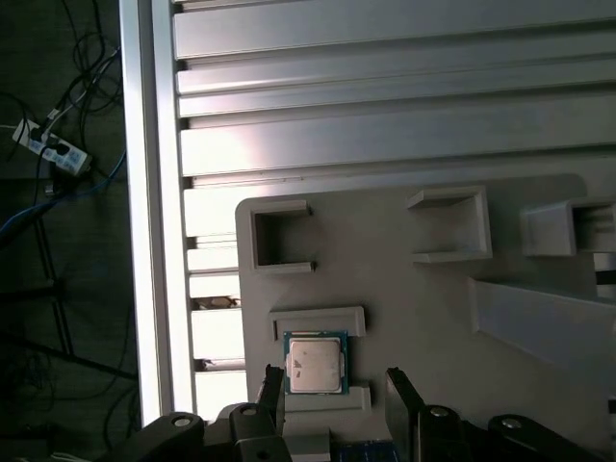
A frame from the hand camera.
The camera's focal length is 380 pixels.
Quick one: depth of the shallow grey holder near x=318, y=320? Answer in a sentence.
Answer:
The depth of the shallow grey holder near x=318, y=320 is 228 mm.
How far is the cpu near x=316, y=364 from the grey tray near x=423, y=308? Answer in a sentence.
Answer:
Going straight from the cpu near x=316, y=364 to the grey tray near x=423, y=308 covers 74 mm.
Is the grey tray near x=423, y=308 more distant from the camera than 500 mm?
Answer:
nope
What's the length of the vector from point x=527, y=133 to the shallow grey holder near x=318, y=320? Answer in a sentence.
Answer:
Point x=527, y=133 and the shallow grey holder near x=318, y=320 are 178 mm apart.
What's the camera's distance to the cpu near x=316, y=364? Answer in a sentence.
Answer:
The estimated depth of the cpu near x=316, y=364 from the camera is 223 mm.
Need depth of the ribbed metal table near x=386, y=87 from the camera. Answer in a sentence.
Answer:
Looking through the camera, the ribbed metal table near x=386, y=87 is about 247 mm away.
